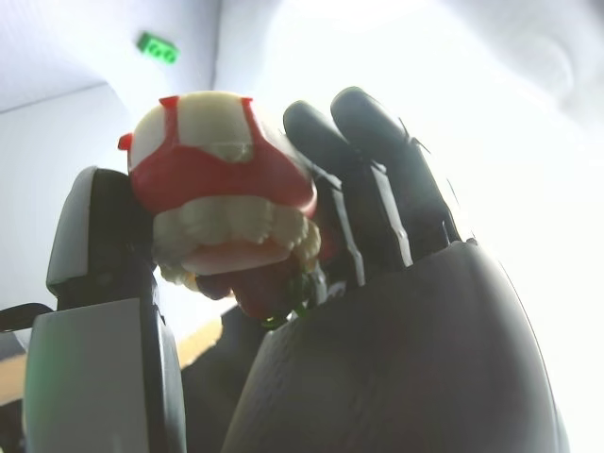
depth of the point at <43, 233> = 8 in
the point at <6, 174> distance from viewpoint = 8 in
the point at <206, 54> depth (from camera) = 12 in
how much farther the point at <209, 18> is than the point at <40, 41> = 3 in
